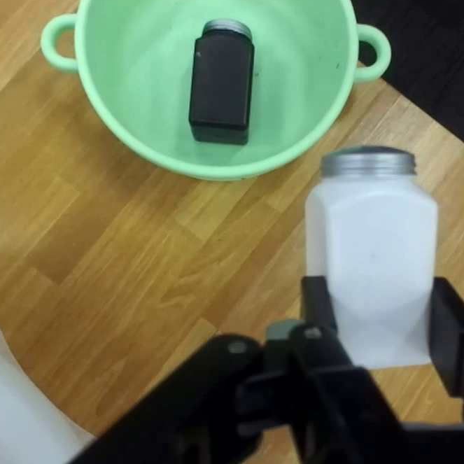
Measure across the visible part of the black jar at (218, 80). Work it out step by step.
Actual size ≈ 3.5 cm
Edge pixels: (192, 79), (252, 83)
Size in the image = √((252 − 192)² + (83 − 79)²) = 60 px
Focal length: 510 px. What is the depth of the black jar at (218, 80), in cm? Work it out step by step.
Distance = focal length × actual size ÷ size in the image = 510 × 3.5 ÷ 60 = 29.8 cm
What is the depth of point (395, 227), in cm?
15.4
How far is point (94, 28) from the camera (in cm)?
29.1
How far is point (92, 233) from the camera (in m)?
0.325
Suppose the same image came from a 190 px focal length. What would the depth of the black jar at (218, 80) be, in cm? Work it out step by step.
Distance = focal length × actual size ÷ size in the image = 190 × 3.5 ÷ 60 = 11.1 cm
